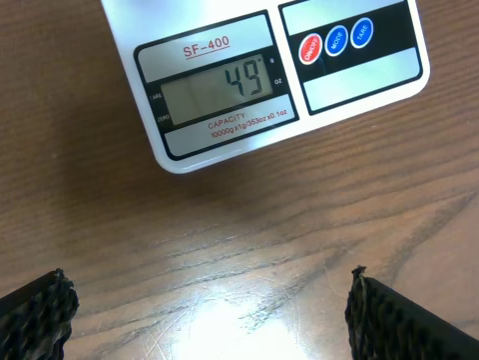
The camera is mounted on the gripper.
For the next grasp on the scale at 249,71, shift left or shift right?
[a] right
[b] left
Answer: a
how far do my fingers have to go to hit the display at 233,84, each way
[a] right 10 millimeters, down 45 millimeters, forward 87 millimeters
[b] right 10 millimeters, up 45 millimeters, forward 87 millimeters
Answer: b
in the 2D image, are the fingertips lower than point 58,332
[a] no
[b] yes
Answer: a
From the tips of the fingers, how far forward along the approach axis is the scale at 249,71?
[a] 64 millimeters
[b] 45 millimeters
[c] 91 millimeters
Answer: c
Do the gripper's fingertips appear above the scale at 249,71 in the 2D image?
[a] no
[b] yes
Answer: a
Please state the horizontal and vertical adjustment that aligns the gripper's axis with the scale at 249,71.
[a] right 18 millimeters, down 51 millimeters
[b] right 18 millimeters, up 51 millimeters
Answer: b
